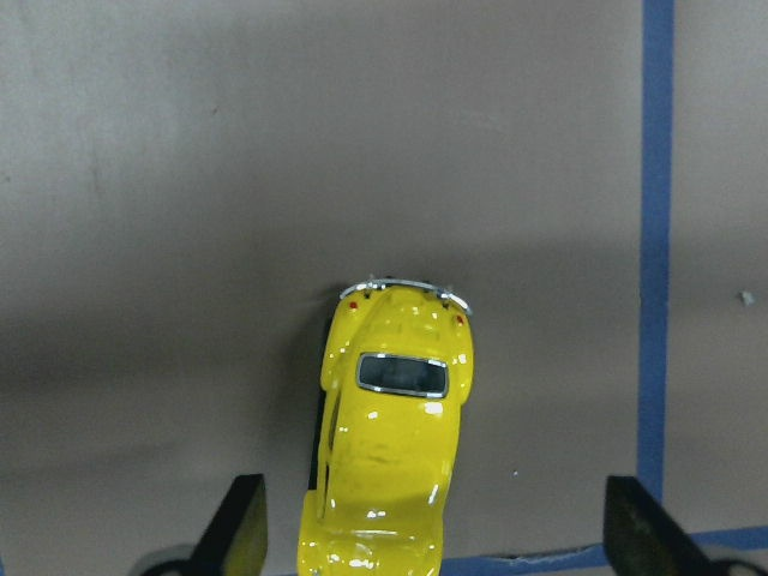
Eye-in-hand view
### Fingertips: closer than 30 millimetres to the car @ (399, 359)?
no

